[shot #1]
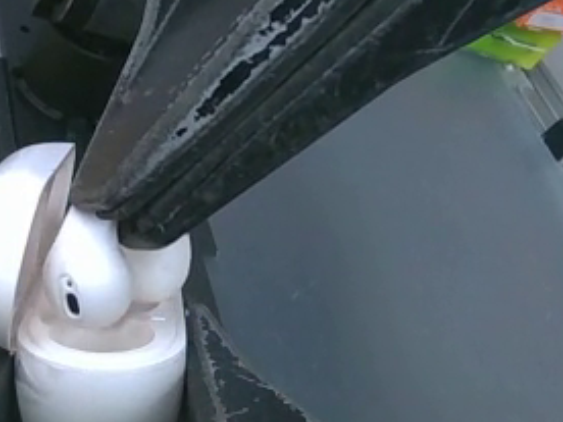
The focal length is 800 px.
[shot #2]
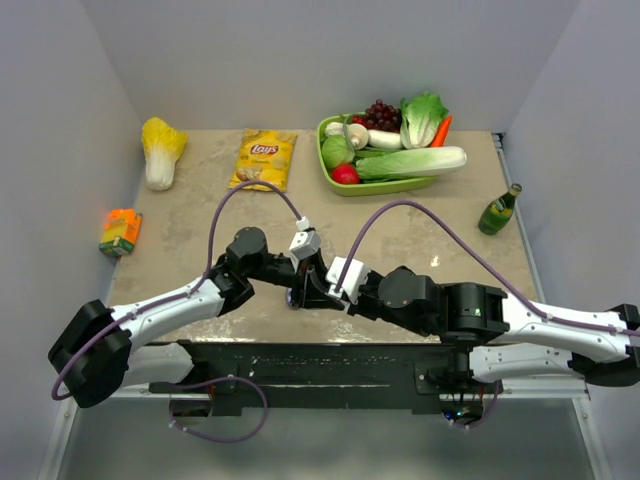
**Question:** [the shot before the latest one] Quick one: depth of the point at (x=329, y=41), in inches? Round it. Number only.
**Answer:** 4

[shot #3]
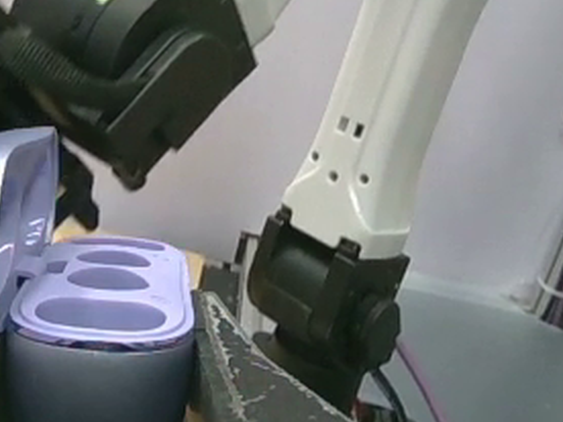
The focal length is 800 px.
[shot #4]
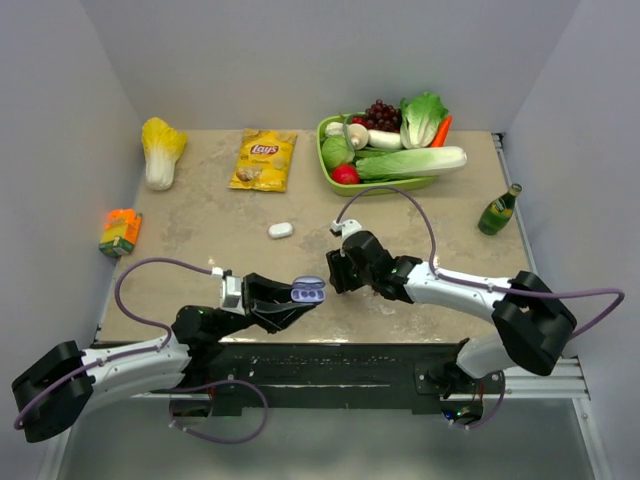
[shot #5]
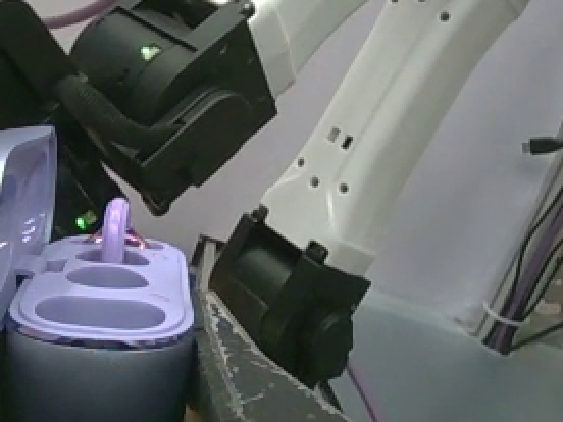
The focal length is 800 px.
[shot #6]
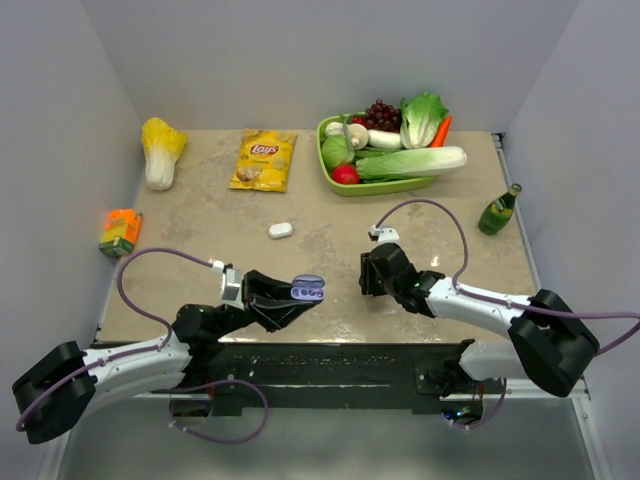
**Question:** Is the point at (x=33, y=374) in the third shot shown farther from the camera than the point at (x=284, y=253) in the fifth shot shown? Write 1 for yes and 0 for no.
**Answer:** 0

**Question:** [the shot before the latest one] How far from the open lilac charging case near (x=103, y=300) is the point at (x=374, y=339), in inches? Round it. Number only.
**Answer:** 26

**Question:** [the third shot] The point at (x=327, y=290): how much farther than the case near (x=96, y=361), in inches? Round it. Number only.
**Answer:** 14

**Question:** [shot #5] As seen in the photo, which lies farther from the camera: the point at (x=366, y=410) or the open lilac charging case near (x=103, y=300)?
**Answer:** point at (x=366, y=410)

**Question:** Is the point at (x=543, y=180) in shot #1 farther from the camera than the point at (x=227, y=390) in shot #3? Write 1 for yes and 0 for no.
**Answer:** 1

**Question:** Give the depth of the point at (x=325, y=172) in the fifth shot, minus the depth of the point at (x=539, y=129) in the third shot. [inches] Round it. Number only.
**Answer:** -12

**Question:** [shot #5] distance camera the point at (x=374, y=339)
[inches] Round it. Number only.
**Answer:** 29

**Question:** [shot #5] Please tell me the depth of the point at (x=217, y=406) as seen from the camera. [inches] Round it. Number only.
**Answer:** 4

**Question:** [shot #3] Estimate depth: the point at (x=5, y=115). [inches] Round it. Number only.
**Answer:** 9

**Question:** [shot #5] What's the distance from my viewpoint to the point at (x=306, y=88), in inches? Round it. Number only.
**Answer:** 30

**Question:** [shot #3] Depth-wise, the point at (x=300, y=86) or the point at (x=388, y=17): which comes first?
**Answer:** point at (x=388, y=17)

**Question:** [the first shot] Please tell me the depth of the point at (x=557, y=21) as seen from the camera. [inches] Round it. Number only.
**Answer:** 30

